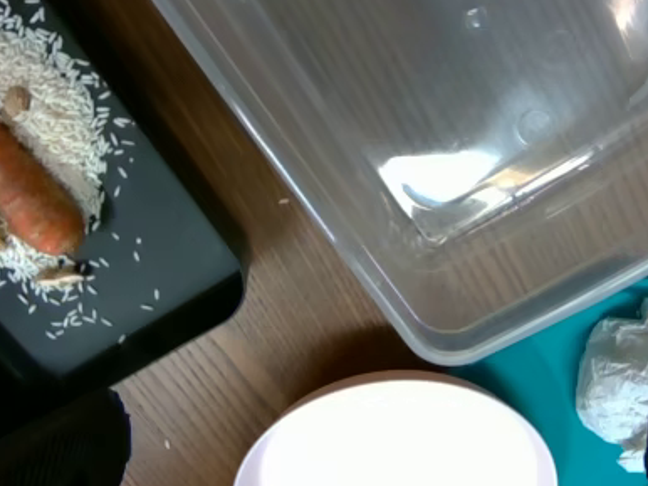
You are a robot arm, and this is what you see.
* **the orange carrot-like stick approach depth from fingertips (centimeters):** 17
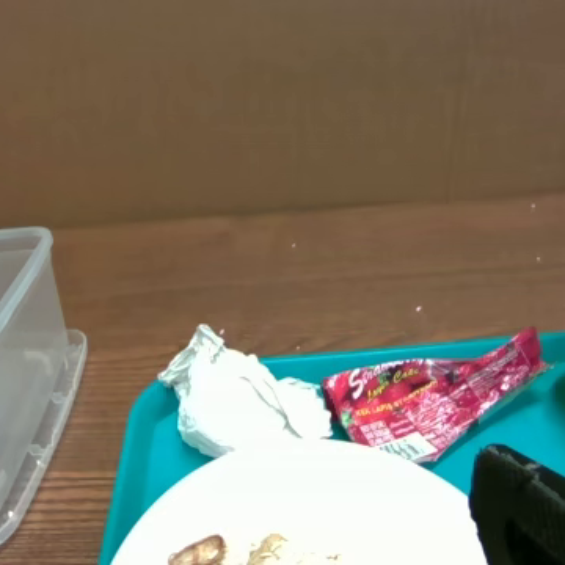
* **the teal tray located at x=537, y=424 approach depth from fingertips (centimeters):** 16
